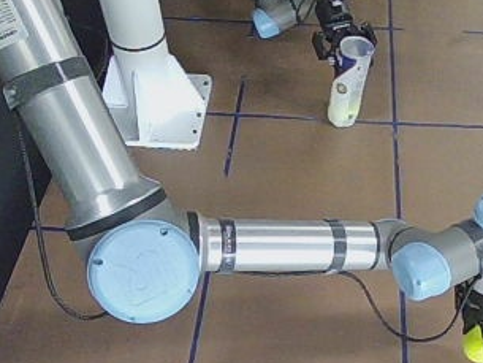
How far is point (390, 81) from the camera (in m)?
1.56
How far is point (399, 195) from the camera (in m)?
1.33
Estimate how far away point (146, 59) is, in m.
1.29
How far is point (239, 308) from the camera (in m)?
1.16
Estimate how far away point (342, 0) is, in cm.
131.9
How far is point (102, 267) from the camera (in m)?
0.60
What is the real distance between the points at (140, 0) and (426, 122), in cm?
72.9
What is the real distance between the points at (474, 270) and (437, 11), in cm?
126.2
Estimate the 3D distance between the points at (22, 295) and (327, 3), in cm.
90.7
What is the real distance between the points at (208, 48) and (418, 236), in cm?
108.0
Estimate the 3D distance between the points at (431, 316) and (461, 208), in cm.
29.7
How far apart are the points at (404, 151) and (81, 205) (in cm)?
96.0
